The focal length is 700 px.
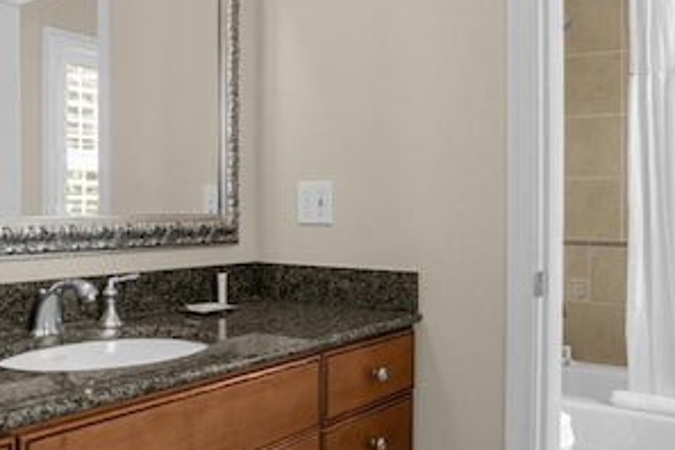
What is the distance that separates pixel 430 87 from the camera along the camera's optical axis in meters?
1.72

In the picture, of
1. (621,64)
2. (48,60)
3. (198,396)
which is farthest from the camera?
(621,64)

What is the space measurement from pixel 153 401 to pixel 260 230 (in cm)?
99

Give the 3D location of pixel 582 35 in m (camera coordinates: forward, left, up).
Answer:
(3.55, -1.23, 0.96)

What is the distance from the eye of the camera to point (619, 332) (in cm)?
352

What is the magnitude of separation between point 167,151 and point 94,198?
0.26 metres

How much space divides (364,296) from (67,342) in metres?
0.76

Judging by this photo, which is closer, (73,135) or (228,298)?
(73,135)

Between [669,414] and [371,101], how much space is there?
1.75m

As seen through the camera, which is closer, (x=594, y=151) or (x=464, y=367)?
(x=464, y=367)

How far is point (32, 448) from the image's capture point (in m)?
0.93

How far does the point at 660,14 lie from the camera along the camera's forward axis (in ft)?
9.21

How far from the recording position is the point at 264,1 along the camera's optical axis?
2014 millimetres

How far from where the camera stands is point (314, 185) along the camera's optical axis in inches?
75.9

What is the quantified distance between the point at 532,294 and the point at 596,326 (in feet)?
7.13

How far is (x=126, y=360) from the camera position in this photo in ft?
4.71

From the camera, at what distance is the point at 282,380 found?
1.35 m

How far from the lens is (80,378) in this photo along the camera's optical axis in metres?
1.07

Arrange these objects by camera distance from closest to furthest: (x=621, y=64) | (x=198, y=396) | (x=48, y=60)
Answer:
(x=198, y=396), (x=48, y=60), (x=621, y=64)

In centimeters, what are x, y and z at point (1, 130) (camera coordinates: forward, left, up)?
(144, 70, 20)

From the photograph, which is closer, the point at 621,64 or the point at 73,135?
the point at 73,135

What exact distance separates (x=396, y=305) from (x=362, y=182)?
13.0 inches

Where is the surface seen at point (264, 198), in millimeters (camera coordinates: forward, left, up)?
(2048, 216, 78)
